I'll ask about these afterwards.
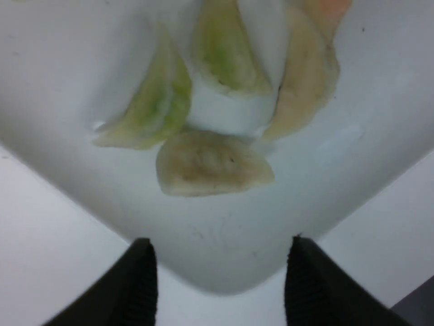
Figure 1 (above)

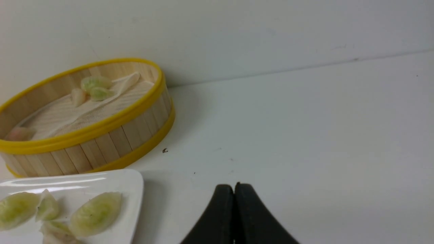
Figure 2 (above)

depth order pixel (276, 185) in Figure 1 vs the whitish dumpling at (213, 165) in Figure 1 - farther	Pixel (276, 185) in Figure 1
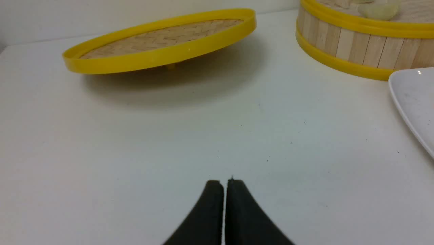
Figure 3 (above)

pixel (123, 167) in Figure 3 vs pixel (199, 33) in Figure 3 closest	Pixel (123, 167) in Figure 3
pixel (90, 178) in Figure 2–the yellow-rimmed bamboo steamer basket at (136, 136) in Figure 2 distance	79 millimeters
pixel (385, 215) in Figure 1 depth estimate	237 millimeters
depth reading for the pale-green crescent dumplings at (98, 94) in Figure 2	537 millimeters
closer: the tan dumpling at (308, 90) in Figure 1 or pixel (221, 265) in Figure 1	The tan dumpling at (308, 90) in Figure 1
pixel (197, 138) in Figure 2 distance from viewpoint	444 millimeters
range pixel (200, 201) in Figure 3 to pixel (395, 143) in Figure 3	274 millimeters
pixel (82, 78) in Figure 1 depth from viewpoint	170 millimeters
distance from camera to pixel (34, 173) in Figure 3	305 millimeters
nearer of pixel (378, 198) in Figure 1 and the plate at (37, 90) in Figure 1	The plate at (37, 90) in Figure 1
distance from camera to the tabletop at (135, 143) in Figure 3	328 millimeters
